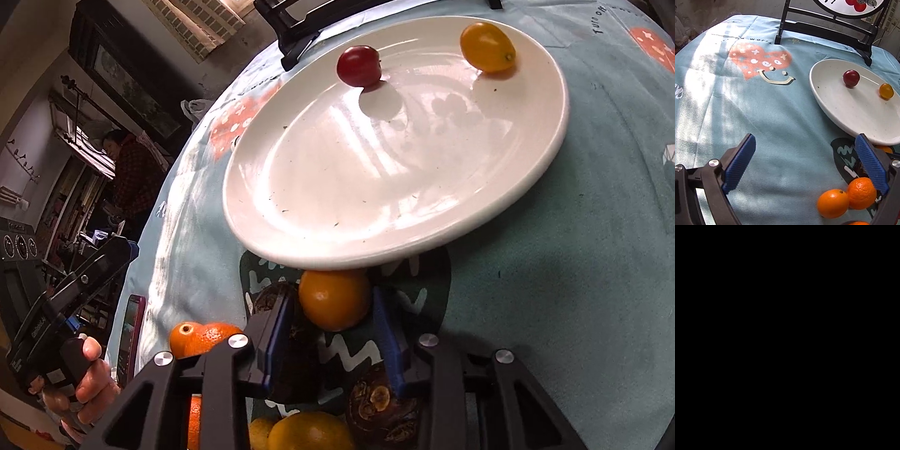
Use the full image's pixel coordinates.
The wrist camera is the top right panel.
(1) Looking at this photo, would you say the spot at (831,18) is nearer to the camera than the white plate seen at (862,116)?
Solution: no
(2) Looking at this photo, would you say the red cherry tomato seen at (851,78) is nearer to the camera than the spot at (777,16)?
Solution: yes
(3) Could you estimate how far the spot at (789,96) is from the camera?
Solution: approx. 25.4 centimeters
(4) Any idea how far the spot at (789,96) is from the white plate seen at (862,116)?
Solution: approx. 15.1 centimeters
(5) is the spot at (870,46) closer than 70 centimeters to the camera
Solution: yes
